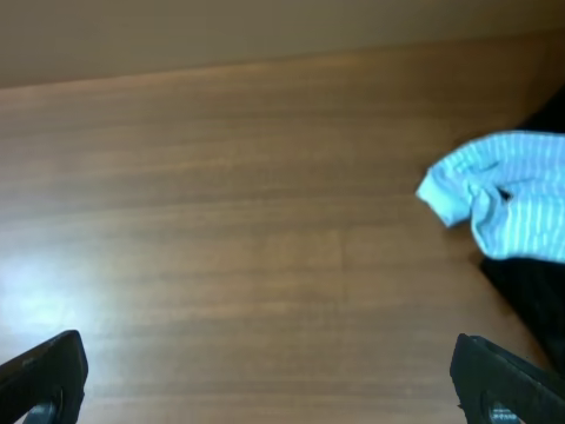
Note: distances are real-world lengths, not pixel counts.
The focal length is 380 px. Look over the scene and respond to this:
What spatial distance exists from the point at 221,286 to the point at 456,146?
367 mm

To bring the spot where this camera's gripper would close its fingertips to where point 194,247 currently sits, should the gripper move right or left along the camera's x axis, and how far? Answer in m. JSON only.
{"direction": "left", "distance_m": 0.111}

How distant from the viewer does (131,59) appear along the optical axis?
0.56 m

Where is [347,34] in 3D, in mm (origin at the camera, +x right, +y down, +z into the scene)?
(96, -260, 560)

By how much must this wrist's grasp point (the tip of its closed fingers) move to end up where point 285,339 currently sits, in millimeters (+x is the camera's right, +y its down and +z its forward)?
(5, 114, 349)

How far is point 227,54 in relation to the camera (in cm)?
57.5

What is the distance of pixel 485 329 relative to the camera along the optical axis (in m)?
0.44

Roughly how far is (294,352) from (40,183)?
1.382ft

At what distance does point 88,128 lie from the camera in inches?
22.17

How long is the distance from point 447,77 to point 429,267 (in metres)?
0.30

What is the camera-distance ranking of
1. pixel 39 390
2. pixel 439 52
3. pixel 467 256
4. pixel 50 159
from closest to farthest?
1. pixel 39 390
2. pixel 467 256
3. pixel 50 159
4. pixel 439 52

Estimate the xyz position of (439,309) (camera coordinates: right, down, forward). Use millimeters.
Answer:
(185, 114, 449)

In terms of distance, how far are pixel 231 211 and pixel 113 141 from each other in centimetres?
21.1

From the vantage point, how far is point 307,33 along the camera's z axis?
1.803ft

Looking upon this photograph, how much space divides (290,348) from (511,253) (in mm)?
264

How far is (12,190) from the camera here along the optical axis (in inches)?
20.91

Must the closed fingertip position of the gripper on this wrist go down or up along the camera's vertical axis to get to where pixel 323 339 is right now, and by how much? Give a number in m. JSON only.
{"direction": "down", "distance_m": 0.113}

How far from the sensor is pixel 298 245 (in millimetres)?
484

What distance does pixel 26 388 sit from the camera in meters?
0.07

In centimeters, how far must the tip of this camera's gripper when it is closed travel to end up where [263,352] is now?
36.9

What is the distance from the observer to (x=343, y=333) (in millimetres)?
444

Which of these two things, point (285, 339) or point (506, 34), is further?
point (506, 34)

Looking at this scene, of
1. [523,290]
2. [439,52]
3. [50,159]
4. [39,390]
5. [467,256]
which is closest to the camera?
[39,390]

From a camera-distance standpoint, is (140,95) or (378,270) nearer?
(378,270)

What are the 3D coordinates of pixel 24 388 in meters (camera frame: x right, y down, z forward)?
(-0.048, 0.033, 0.070)

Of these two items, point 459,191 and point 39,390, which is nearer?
point 39,390

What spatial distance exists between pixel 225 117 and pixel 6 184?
32.6cm
